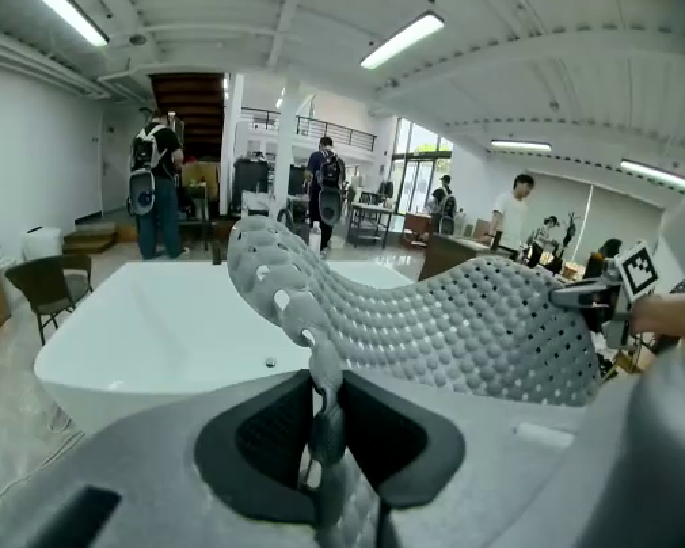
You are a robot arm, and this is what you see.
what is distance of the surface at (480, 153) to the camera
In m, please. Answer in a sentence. Along the camera's viewing axis, the surface at (480, 153) is 4.44 m out.
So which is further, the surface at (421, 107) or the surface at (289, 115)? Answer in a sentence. Between the surface at (289, 115) and the surface at (421, 107), the one that lies farther from the camera is the surface at (421, 107).
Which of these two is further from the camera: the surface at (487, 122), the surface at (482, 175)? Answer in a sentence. Between the surface at (487, 122) and the surface at (482, 175), the greater distance from the camera belongs to the surface at (482, 175).
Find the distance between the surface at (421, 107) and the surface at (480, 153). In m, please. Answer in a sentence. distance from the surface at (421, 107) to the surface at (480, 153) is roughly 2.43 m
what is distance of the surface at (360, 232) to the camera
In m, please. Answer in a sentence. From the lens, the surface at (360, 232) is about 4.00 m away.
